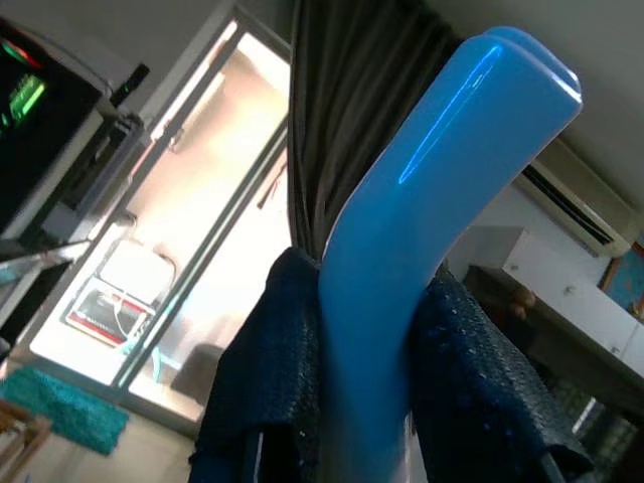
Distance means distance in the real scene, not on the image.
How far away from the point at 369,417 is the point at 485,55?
0.067 meters

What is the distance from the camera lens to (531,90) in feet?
0.220

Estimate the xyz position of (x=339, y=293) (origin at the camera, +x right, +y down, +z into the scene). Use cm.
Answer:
(0.3, 1.0, 7.4)

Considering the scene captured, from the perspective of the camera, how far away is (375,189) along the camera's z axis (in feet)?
0.236

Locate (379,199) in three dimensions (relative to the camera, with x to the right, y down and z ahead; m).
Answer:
(0.010, -0.007, 0.071)

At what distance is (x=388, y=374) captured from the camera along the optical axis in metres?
0.076

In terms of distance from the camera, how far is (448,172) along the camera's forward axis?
2.80 inches

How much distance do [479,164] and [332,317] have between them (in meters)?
0.038

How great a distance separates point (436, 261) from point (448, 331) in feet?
0.046

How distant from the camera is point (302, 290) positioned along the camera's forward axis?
0.072m

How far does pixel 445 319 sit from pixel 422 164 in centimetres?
2.7

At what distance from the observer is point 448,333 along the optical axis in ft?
0.219

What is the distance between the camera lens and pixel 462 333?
0.065m

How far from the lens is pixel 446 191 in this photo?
7.2 centimetres

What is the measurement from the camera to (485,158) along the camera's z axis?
2.83 inches

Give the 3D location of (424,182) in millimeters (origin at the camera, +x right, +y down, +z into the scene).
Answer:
(18, -10, 71)
